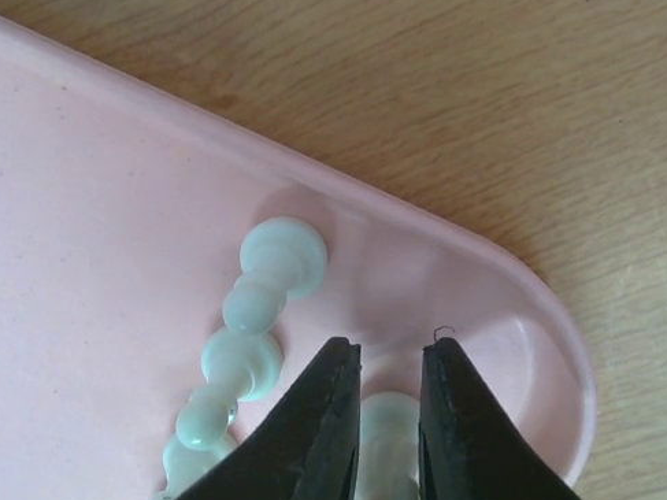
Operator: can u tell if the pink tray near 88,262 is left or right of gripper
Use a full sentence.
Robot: To grasp the pink tray near 88,262, the jaws have to slide left.
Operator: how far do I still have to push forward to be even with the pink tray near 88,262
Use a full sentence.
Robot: Projected onto the approach axis, the distance from the fingertips to the pink tray near 88,262 comes to 1.6 cm.
